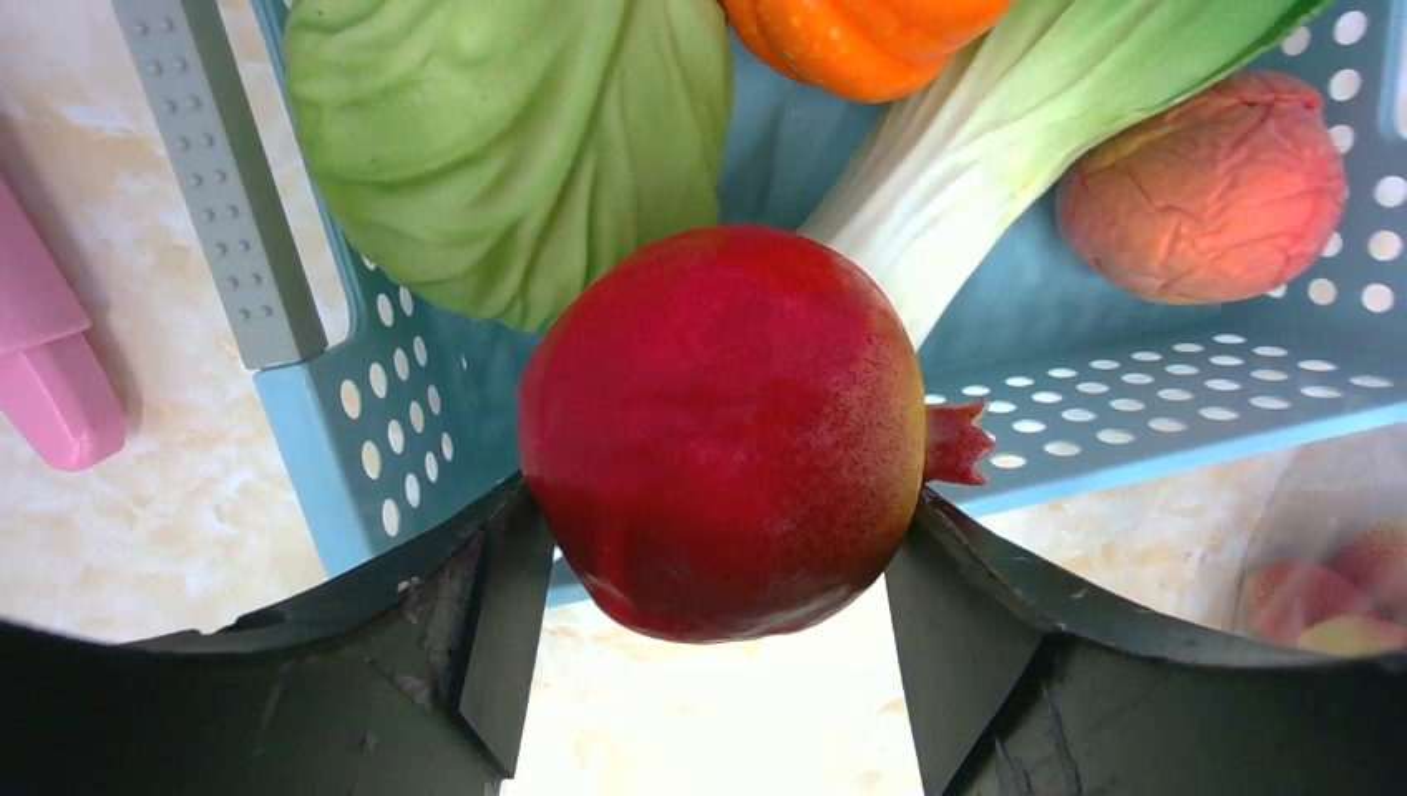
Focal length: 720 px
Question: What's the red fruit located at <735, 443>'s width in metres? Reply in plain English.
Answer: Somewhere near 0.068 m.

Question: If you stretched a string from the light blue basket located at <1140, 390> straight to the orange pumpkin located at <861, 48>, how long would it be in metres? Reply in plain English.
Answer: About 0.133 m.

